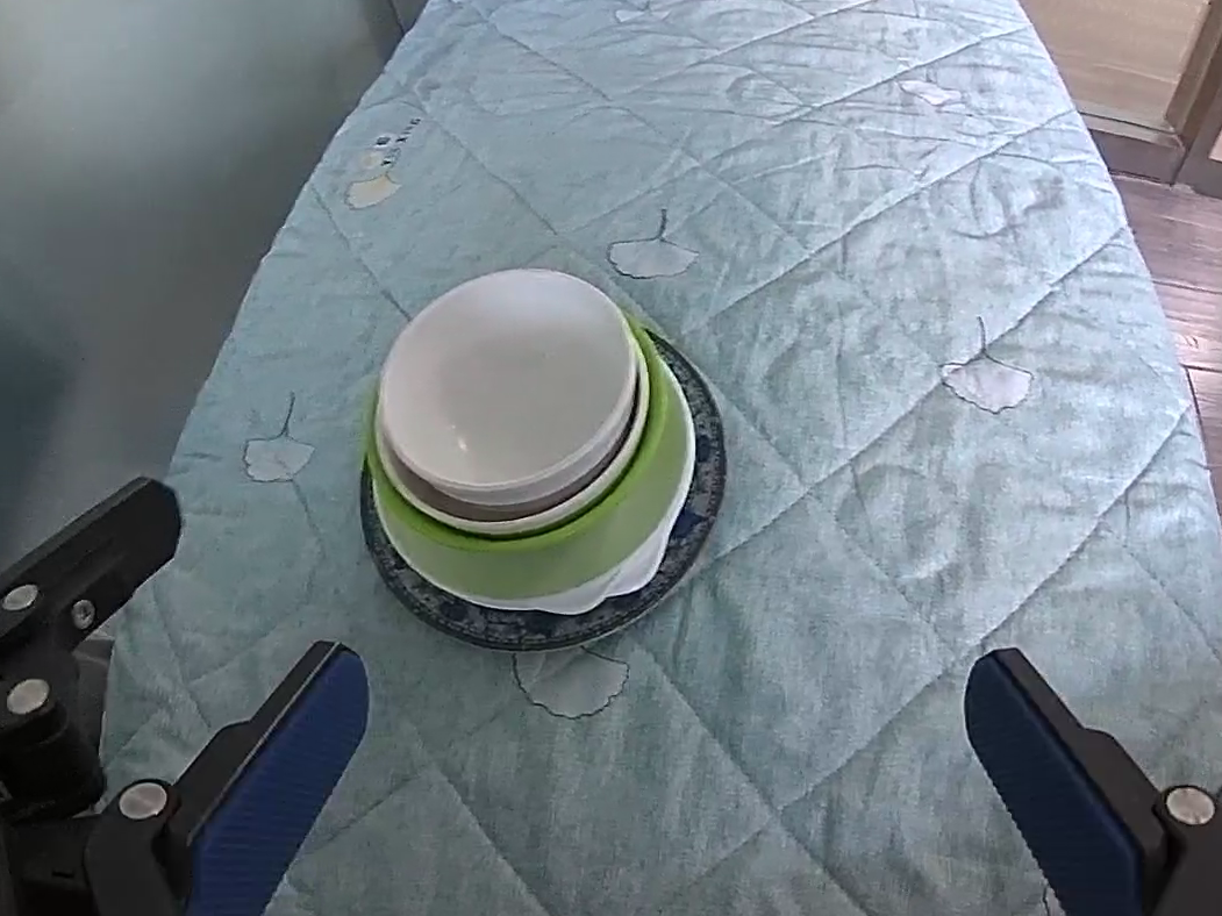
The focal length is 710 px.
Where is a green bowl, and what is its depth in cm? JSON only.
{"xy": [557, 558], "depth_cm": 24.0}
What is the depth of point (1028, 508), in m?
0.286
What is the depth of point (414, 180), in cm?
42.8
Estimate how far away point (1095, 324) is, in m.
0.328
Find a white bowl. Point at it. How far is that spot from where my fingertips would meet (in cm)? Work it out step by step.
Where the fingertips would meet: at (674, 623), depth ≈ 12.9 cm
White bowl: at (513, 380), depth ≈ 24.2 cm
Forward = object depth - fingertip depth = 24.2 - 12.9 = 11.3 cm
Right of the fingertips ≈ -5.5 cm
Down from the fingertips ≈ -5.3 cm
Straight-line distance = √(forward² + right² + down²) = √(11.3² + (-5.5)² + (-5.3)²) = 13.6 cm
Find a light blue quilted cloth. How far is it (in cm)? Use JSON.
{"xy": [764, 107], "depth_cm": 43.1}
